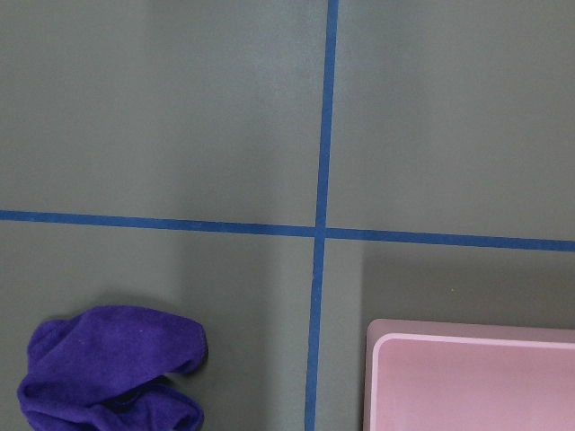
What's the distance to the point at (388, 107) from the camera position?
40 cm.

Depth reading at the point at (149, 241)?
41 cm.

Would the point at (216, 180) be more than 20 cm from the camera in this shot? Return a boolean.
True

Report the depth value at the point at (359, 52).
41 cm.

